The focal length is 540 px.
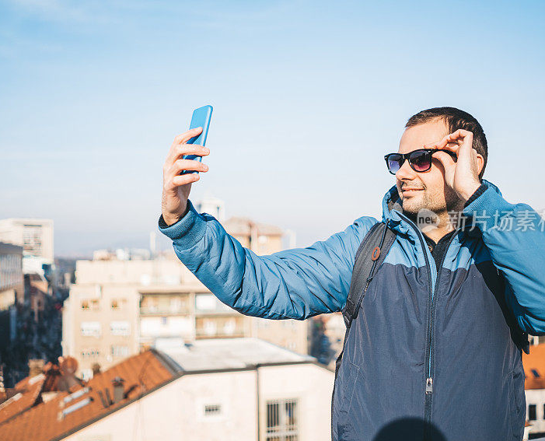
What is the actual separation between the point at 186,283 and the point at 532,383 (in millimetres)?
25599

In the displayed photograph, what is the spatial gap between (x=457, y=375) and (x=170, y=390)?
1010 centimetres

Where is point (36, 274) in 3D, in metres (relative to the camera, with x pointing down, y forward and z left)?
(5.66, 56.92, 24.49)

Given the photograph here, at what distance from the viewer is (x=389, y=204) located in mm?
1778

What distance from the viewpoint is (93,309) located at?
32.6 m

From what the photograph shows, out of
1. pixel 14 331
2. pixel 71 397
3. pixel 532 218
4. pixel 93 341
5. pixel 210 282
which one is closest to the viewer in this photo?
pixel 532 218

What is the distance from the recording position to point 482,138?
5.69 ft

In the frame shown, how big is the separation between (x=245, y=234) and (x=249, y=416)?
2494cm

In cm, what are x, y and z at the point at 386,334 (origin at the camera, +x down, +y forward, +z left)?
(31, 149, -31)

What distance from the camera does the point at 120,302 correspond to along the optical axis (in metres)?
32.5

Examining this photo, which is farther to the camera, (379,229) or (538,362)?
(538,362)

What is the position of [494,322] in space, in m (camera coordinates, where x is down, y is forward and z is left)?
(0.28, 1.47, -0.60)

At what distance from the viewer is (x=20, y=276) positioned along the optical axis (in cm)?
4856

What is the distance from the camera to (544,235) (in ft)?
4.12

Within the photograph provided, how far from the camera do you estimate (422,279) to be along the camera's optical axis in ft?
4.96

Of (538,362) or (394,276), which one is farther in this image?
(538,362)

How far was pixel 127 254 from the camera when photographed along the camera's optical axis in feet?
121

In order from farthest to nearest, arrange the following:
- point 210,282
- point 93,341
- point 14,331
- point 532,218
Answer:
point 14,331 > point 93,341 > point 210,282 > point 532,218

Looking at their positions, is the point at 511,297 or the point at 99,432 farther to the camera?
the point at 99,432

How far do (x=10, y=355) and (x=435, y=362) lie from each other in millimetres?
42100

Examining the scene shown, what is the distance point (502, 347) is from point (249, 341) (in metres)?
14.3

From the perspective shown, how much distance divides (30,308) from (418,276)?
5497 cm

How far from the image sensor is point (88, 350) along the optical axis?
33.0 meters
